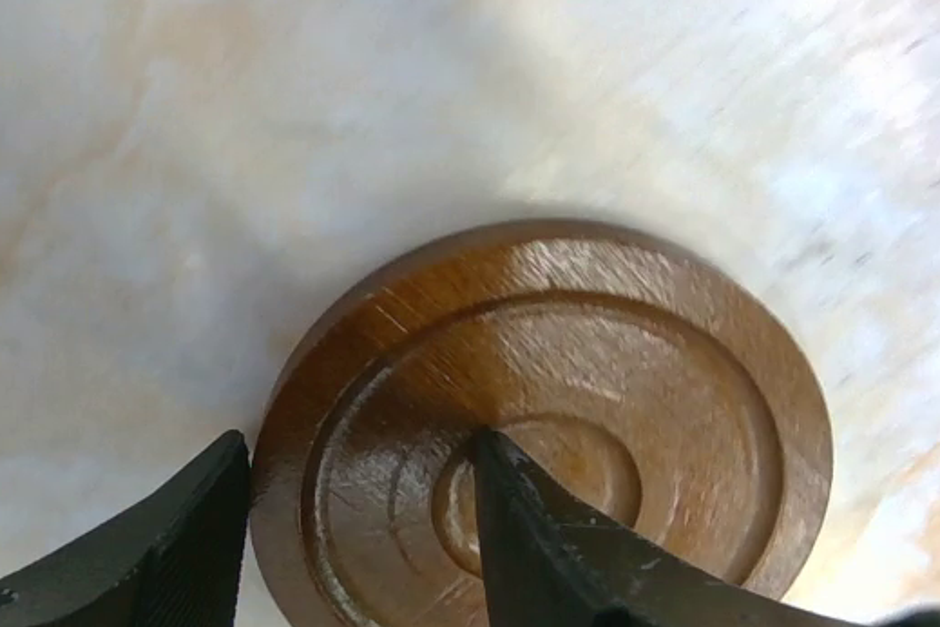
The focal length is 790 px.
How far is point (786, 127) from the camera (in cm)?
13.0
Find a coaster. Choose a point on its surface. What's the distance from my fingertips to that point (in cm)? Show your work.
Where the fingertips would meet: pixel (362, 453), depth ≈ 14.9 cm
Coaster: pixel (669, 388), depth ≈ 14.0 cm
Ahead = object depth − fingertip depth = 14.0 − 14.9 = -0.9 cm
Right of the fingertips ≈ 5.5 cm
Down from the fingertips ≈ -1.3 cm
Straight-line distance = √(ahead² + right² + down²) = √((-0.9)² + 5.5² + (-1.3)²) = 5.7 cm
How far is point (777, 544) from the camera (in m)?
0.152
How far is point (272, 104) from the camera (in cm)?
12.9
